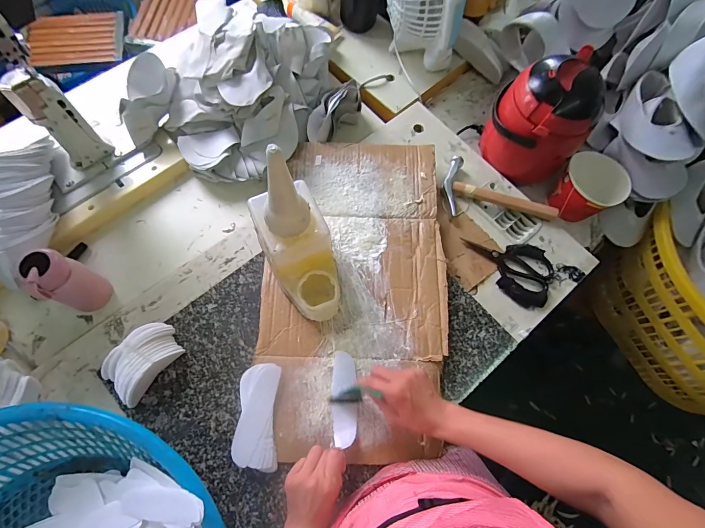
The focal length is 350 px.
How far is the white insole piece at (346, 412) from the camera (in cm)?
57.9
